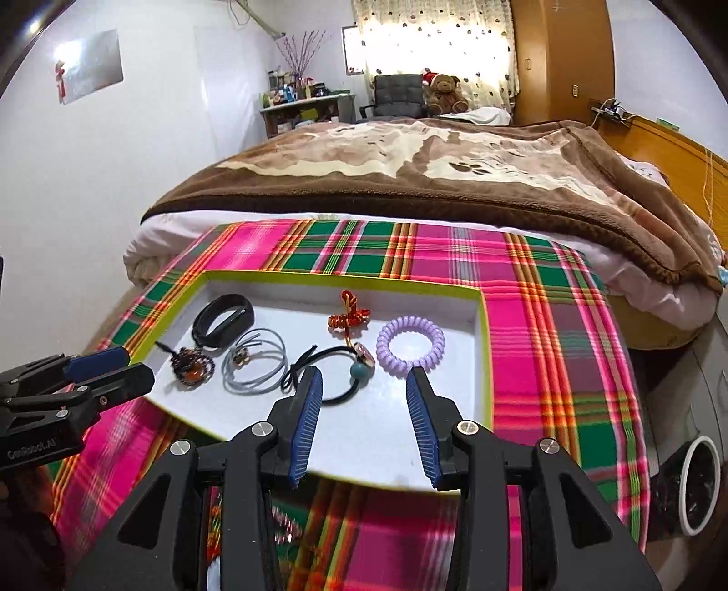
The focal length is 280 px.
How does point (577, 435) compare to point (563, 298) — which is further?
point (563, 298)

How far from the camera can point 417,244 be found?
31.6 centimetres

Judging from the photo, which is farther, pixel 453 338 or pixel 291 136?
pixel 291 136

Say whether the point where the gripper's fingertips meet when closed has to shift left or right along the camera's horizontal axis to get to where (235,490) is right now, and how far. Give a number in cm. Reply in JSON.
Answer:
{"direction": "left", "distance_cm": 3.1}

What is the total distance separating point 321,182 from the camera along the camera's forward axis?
20.84 inches

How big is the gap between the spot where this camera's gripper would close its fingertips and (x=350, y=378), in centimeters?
7.1

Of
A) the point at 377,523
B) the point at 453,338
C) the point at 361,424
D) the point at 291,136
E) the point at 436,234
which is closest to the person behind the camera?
the point at 377,523

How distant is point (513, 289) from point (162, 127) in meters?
1.854

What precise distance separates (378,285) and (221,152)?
2.042 m

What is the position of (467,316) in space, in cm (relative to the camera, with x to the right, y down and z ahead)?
(8.6, 0.9, 21.7)

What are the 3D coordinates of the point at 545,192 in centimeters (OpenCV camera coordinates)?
(45.7, -27.9, 54.6)

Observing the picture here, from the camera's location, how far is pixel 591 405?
149 millimetres

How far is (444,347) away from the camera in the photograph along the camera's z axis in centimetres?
20.4

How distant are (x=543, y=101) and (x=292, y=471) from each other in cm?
212.4

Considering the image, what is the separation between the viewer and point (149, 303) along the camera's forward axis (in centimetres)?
29.3

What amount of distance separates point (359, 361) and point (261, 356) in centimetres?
8.4

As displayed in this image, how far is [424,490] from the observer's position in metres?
0.117

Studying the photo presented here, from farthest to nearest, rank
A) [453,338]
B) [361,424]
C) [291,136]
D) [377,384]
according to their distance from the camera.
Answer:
1. [291,136]
2. [453,338]
3. [377,384]
4. [361,424]

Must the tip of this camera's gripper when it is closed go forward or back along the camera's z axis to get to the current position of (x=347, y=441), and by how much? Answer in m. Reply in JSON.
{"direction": "forward", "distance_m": 0.034}

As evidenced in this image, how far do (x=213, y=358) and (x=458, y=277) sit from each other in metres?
0.244

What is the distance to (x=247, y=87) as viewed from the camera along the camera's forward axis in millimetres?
1642

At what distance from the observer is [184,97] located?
112.4cm

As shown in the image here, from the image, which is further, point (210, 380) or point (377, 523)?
point (210, 380)

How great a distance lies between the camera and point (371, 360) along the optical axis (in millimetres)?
196

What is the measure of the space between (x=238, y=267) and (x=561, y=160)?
133.5 cm

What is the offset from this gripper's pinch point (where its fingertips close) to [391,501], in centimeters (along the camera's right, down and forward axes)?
(1.6, 7.7, 0.4)

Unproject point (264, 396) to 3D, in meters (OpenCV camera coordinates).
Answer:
(-0.072, 0.067, 0.190)
